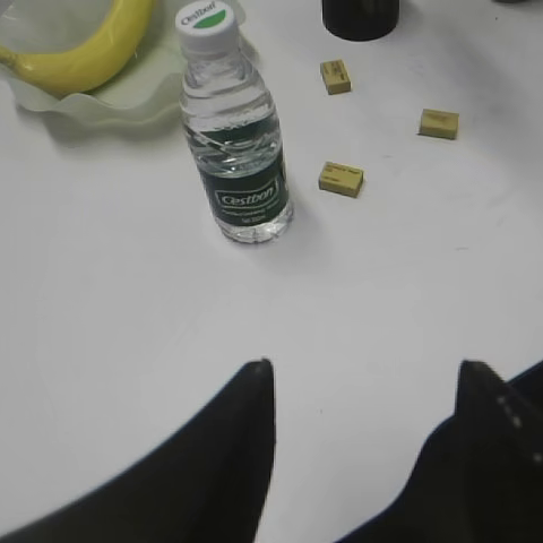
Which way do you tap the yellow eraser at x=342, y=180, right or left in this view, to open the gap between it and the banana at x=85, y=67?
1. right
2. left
1
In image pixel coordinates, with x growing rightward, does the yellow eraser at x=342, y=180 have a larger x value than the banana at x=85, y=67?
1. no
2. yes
2
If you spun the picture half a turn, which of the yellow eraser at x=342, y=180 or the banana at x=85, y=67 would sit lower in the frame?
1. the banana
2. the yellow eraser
1
